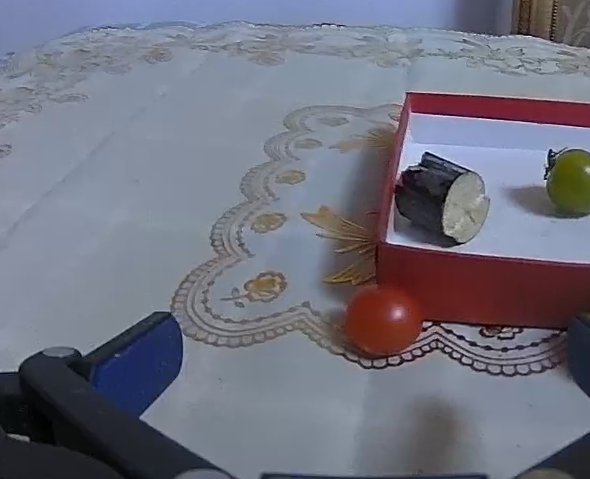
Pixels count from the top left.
Along the viewing direction, how far away is the spot at pixel (446, 48)? Answer in centimetres. A rough figure will do. 60 centimetres
Along the viewing direction, how far away is the spot at pixel (539, 129)? Answer in centimetres. A rough figure will do. 35 centimetres
Along the viewing direction, how far away is the spot at pixel (371, 77)? Answer in centimetres. A rough figure will do. 51 centimetres
Along the viewing direction, how far away is the spot at pixel (127, 241)? Answer in centimetres. A rough figure will do. 29 centimetres
Along the viewing direction, how far away is the spot at pixel (396, 358)? Answer in centimetres. A rough figure will do. 21 centimetres
Along the viewing direction, how far away is the spot at pixel (52, 3)? Answer in centimetres. A rough figure will do. 97 centimetres
Depth to the spot at pixel (522, 23), please. Answer in centimetres. A rough figure will do. 85 centimetres
